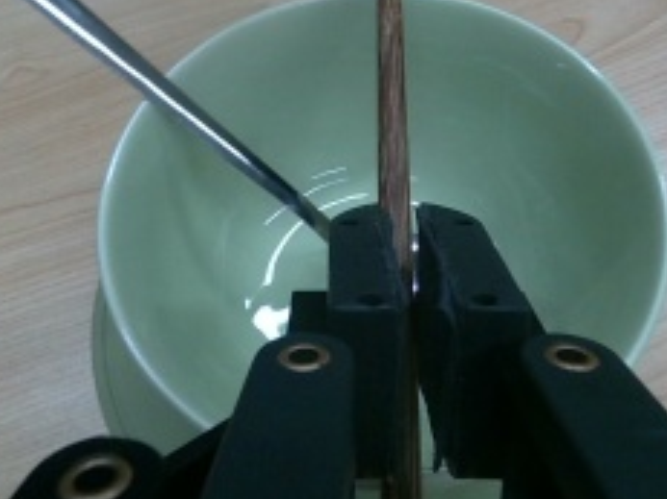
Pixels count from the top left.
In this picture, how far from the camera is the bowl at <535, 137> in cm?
~16.5cm.
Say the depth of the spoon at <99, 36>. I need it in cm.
~14.0cm.
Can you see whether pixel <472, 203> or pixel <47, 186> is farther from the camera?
Pixel <47, 186>.
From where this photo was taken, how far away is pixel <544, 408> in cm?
~6.6cm.
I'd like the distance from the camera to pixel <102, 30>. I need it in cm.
~14.1cm.
